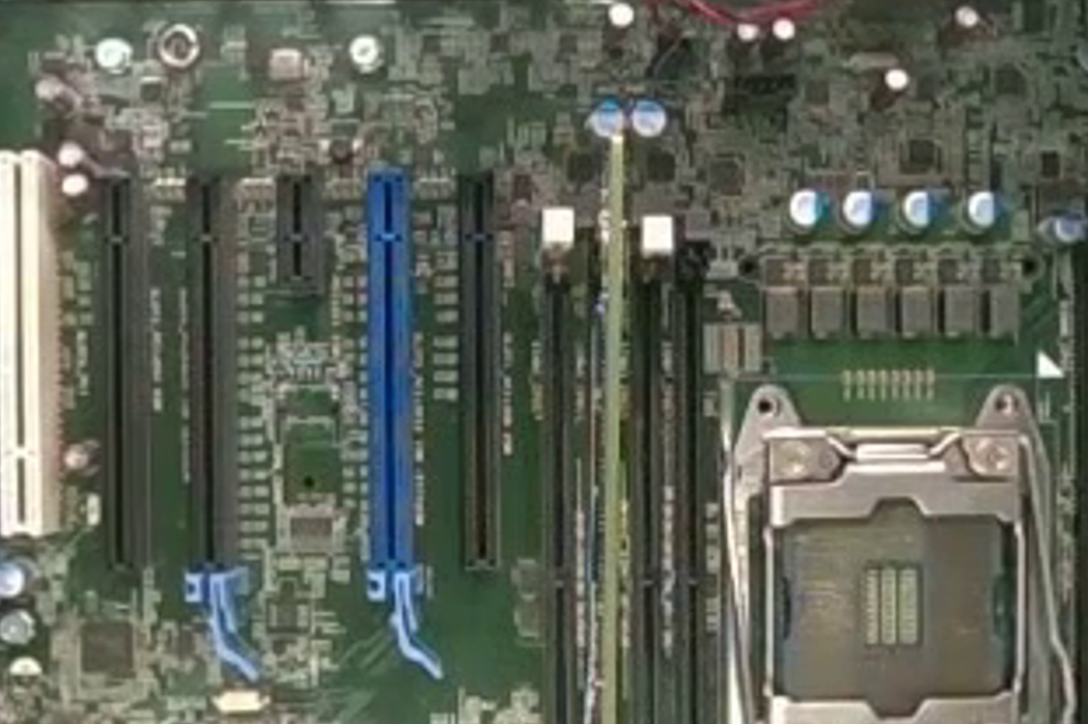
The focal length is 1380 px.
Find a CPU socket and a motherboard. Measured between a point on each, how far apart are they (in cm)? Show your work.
CPU socket: pixel (893, 638), depth: about 32.2 cm
Motherboard: pixel (484, 435), depth: about 32.0 cm
Offset across the image: about 10.6 cm
Depth offset = 32.2 - 32.0 = 0.2 cm
Distance = sqrt(offset across the image^2 + depth offset^2) = sqrt(10.6^2 + 0.2^2) = 10.6 cm
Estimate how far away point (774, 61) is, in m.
0.32
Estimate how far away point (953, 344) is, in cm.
32.4
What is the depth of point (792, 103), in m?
0.32
